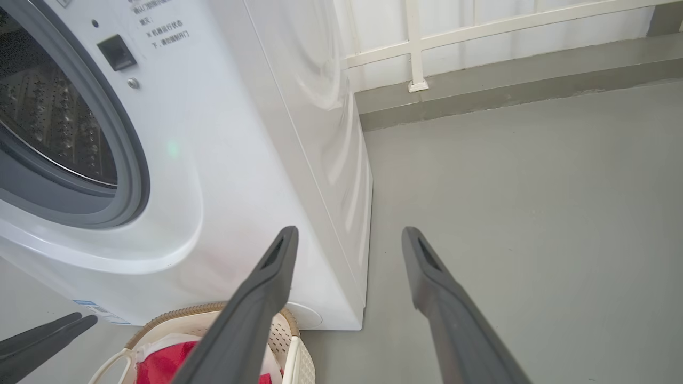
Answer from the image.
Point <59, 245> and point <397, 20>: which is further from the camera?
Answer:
point <397, 20>
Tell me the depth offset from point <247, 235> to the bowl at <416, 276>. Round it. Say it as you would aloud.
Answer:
not visible
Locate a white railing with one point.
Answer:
<481, 31>
